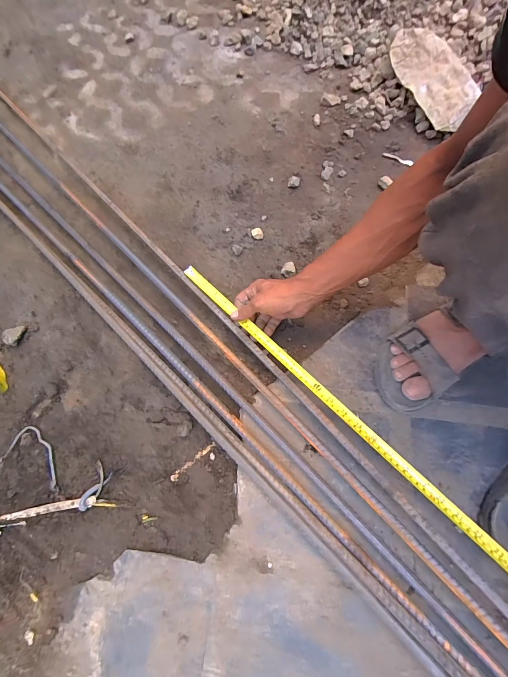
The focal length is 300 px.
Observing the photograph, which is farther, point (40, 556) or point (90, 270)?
point (90, 270)

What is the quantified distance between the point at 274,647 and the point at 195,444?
0.263 metres

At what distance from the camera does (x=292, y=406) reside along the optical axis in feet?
1.542

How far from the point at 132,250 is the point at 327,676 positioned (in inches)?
27.40

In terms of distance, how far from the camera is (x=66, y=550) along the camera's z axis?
0.415m

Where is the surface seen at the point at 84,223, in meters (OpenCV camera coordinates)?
(-0.357, -0.244, 0.645)

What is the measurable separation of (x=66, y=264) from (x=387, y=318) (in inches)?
23.40

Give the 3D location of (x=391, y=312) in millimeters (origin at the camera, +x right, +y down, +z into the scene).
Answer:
(234, -44, 507)

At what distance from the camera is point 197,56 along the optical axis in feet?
2.656

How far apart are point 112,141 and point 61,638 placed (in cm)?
92.0

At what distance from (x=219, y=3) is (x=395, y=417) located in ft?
4.060

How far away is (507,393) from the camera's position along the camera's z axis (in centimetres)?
45.8

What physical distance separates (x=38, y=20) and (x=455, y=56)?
1176 millimetres

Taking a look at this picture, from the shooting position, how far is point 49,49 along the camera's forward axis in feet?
2.733

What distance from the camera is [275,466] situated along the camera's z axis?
0.431 metres

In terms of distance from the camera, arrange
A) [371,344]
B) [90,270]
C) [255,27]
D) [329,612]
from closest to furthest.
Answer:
[329,612]
[371,344]
[90,270]
[255,27]

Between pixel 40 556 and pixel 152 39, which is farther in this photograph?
pixel 152 39

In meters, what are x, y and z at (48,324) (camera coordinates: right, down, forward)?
(-0.380, -0.027, 0.570)

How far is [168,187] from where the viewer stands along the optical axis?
67.5cm

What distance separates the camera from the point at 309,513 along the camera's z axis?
406 mm

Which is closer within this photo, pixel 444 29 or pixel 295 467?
pixel 295 467

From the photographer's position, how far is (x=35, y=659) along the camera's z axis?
14.64 inches

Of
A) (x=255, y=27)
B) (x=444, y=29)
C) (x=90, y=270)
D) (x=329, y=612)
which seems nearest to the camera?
(x=329, y=612)
